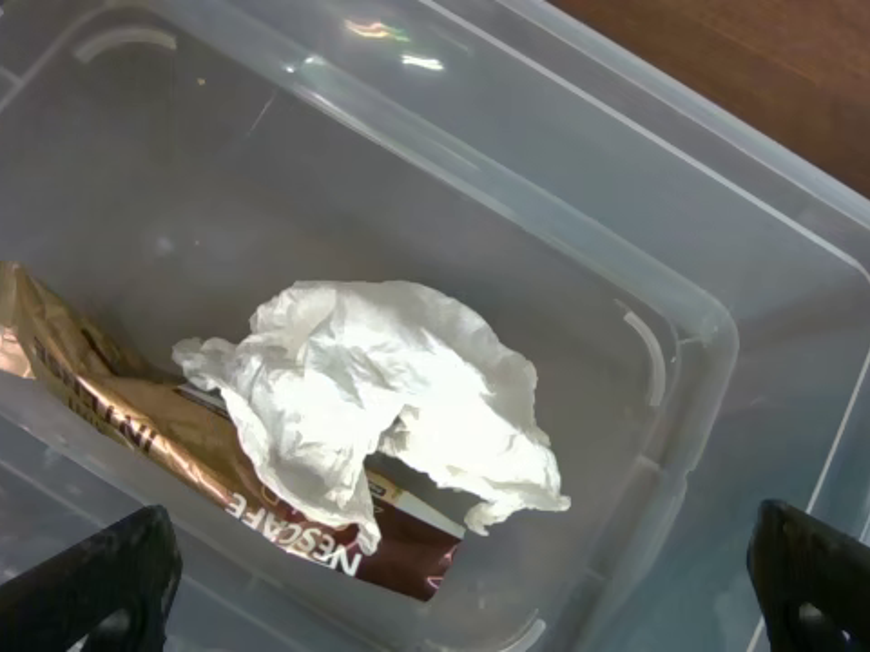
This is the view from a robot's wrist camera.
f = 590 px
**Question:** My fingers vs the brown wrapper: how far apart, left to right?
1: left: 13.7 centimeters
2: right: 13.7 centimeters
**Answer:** 1

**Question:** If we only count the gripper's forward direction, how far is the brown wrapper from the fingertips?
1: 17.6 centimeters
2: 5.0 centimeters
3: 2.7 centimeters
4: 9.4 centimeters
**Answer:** 4

